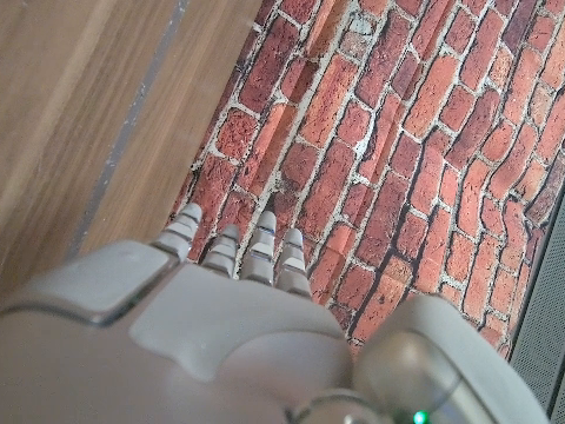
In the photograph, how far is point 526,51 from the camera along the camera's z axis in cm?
62.5

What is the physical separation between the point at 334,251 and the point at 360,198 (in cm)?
11.5

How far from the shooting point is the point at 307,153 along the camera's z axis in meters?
0.522

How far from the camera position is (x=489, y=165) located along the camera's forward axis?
2.024 ft

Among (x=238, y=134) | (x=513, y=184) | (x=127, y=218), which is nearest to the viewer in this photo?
(x=127, y=218)

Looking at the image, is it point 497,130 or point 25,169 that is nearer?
point 25,169

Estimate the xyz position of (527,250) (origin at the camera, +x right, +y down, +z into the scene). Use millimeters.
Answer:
(596, 86, 613)

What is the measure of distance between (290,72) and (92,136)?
0.418 meters

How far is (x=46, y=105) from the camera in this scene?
0.147 meters

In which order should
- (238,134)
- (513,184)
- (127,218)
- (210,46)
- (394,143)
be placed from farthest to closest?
(513,184)
(394,143)
(238,134)
(210,46)
(127,218)

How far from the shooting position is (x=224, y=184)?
50.3 cm

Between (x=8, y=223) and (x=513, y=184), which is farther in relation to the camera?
(x=513, y=184)

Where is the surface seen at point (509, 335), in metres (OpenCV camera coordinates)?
(0.521, 0.262, 0.576)

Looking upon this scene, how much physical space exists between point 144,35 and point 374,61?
48.2 centimetres

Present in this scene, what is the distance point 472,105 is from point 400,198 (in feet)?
0.894

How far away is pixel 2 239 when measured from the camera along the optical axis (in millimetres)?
154

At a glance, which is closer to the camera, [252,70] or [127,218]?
[127,218]

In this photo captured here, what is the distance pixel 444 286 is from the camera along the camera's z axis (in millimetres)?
548

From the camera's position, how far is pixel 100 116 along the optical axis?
19.4cm

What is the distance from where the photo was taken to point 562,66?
64.2 centimetres

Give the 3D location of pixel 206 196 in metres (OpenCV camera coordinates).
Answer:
(-0.142, -0.027, 0.498)

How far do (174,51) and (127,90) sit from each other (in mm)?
75

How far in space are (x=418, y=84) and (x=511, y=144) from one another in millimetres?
276
